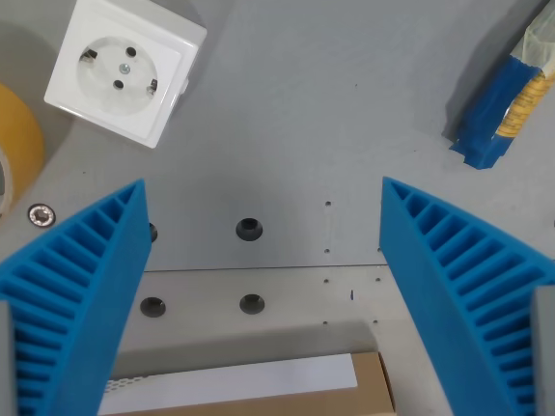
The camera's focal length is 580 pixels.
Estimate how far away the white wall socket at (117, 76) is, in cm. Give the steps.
True span: about 7.2 cm
Edge pixels: (96, 124), (150, 1)
Span in pixels = sqrt((150 - 96)^2 + (124 - 1)^2) = 134 px
Distance = focal length * true span / span in pixels = 580 * 7.2 / 134 = 31.2 cm
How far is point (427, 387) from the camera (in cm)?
45.5
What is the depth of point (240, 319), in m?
0.42
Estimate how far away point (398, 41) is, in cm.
33.7
